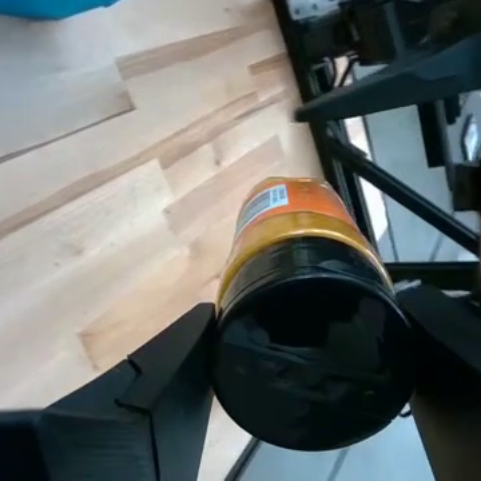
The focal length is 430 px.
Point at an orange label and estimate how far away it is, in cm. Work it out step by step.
Position in the image: (285, 195)
Endpoints: (242, 209), (339, 200)
Apparent size = sqrt((339 - 242)^2 + (209 - 200)^2) = 97 px
Physical size ≈ 3.1 cm
Distance = focal length * physical size / apparent size = 430 * 3.1 / 97 = 13.7 cm
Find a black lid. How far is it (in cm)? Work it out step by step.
Position in the image: (311, 353)
Endpoints: (311, 238), (311, 449)
Apparent size = 449 - 238 = 211 px
Physical size ≈ 4.6 cm
Distance = focal length * physical size / apparent size = 430 * 4.6 / 211 = 9.4 cm
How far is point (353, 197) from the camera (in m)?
0.681
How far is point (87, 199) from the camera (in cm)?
33.3
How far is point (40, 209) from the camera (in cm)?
30.3
